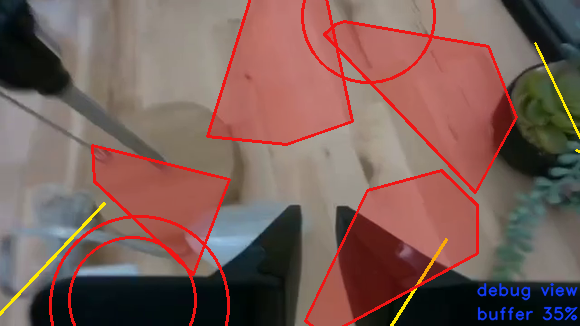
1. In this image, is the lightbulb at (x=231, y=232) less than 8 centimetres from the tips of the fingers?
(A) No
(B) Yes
A
